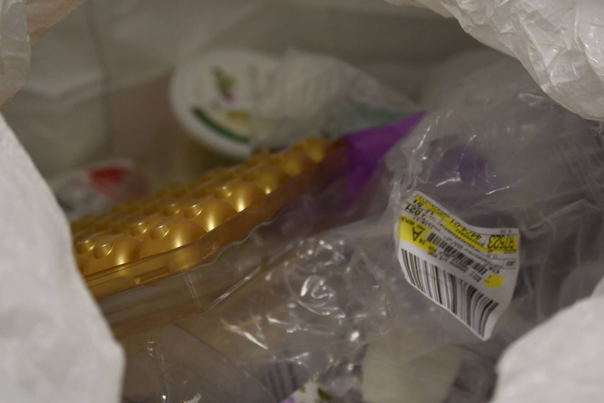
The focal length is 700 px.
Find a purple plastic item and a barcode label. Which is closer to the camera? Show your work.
Purple plastic item: at (372, 151), depth ≈ 44.5 cm
Barcode label: at (458, 262), depth ≈ 34.5 cm
Comparison: 34.5 < 44.5
Closer: barcode label
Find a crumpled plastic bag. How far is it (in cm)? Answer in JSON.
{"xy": [321, 101], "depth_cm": 51.9}
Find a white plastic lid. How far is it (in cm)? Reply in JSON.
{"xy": [220, 97], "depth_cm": 62.9}
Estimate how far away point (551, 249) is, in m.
0.370
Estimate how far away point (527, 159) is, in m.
0.363
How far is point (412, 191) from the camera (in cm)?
35.1
